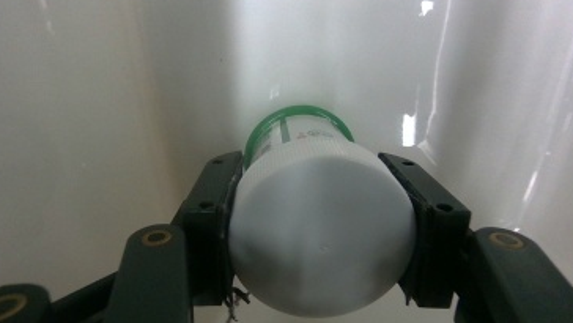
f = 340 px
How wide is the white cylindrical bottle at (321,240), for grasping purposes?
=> approx. 41 millimetres
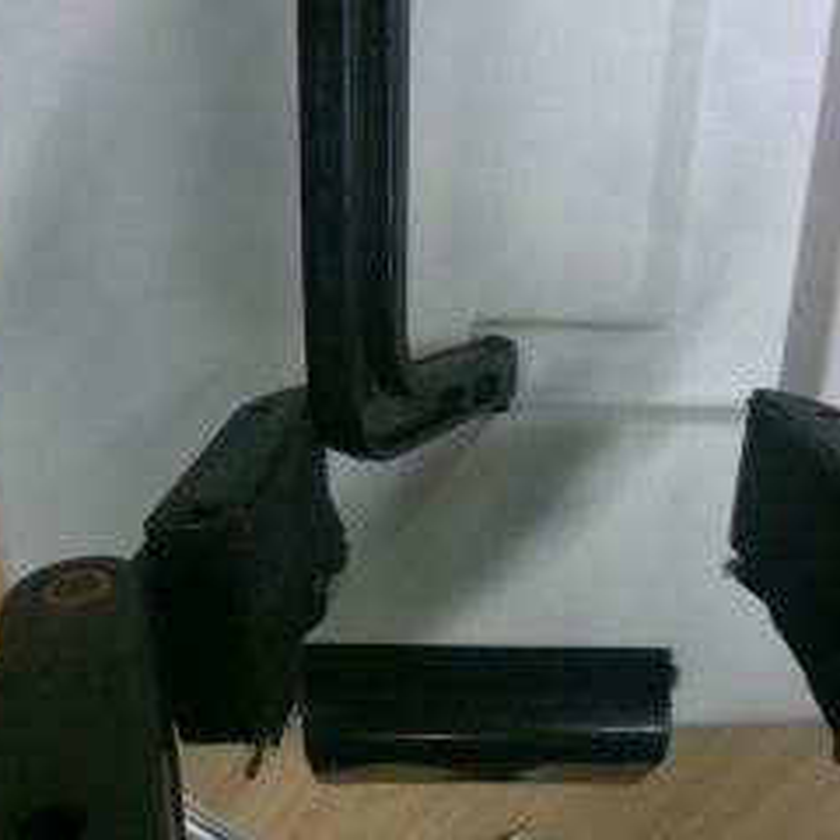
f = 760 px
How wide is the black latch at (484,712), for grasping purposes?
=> approx. 24 millimetres
